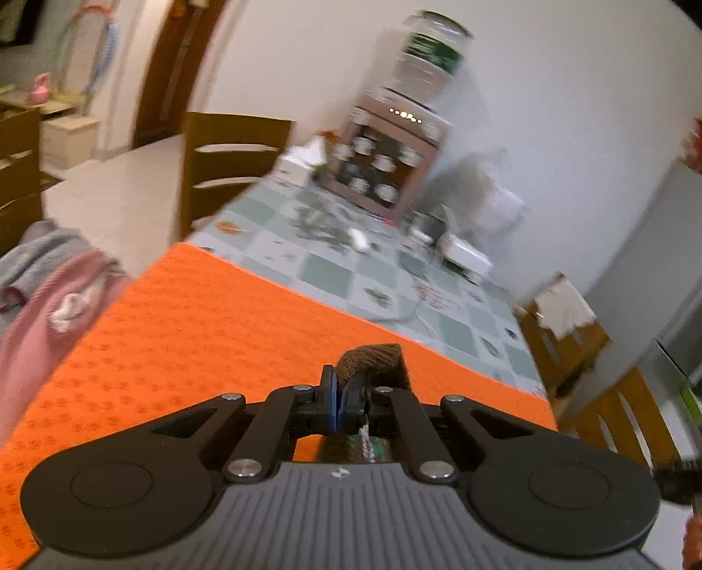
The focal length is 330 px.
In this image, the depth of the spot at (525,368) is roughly 25.8 inches.
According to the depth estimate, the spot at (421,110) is 30.8 inches from the camera.
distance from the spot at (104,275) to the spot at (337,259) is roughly 21.5 inches
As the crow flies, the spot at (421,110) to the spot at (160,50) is 110.7 inches.
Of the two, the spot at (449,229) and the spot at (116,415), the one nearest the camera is the spot at (116,415).
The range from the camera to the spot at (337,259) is 26.0 inches.
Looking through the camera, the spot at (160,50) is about 78.4 inches away.
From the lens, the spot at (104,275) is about 24.1 inches away.
